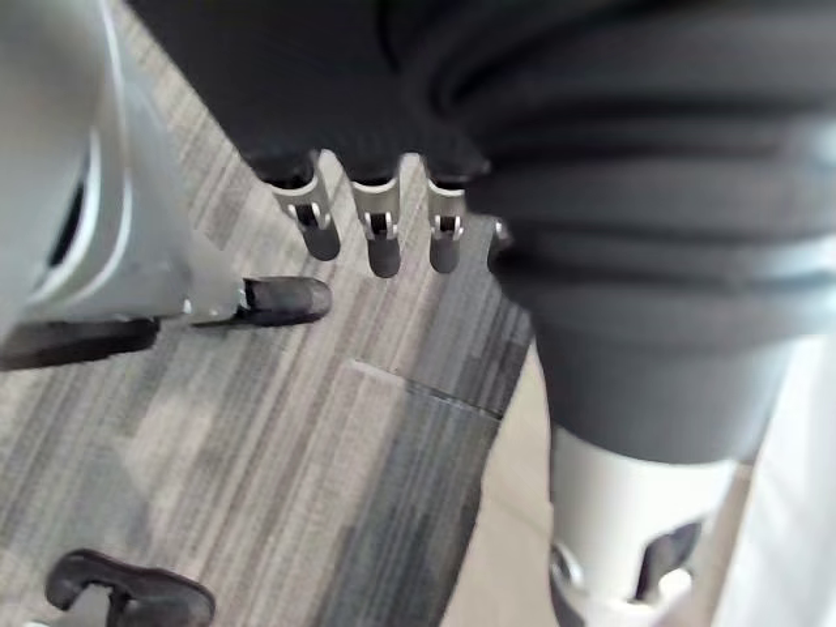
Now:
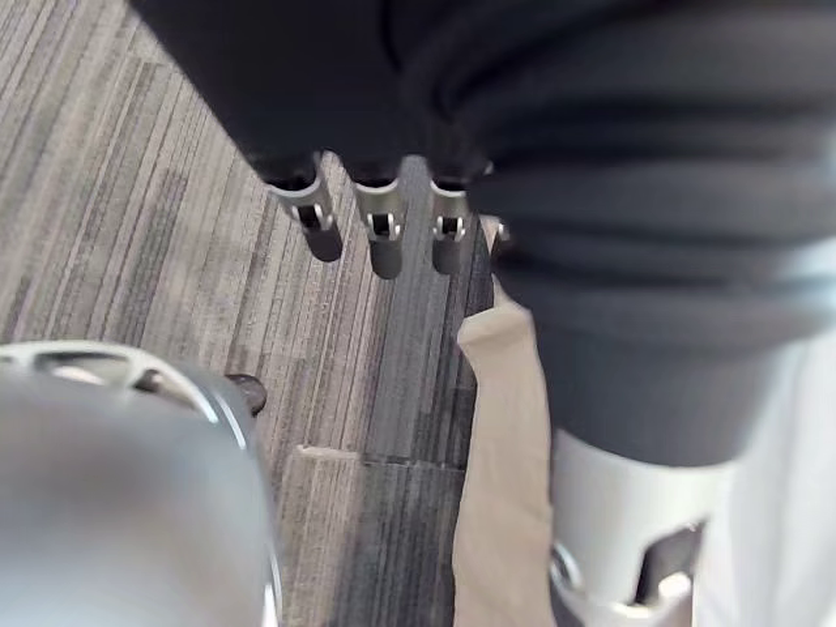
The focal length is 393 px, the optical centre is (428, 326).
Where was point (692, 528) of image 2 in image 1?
on the gripper
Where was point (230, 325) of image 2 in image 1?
hidden
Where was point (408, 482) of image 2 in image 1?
[446, 418]
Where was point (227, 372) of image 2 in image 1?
[301, 275]
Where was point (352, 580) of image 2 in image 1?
[377, 495]
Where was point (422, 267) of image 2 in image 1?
hidden
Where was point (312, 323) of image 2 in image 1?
hidden
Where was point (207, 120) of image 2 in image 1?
hidden
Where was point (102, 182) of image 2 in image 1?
hidden
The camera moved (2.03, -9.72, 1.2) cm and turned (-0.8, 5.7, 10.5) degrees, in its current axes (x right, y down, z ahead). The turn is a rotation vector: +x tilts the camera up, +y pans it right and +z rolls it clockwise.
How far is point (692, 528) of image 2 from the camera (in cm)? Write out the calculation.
Same point in image 1: it moves with the camera, so can't triangulate
Estimated depth ≈ 6.5 cm
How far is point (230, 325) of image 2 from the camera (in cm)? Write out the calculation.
Same point in image 1: hidden, so can't triangulate
Estimated depth ≈ 49.2 cm
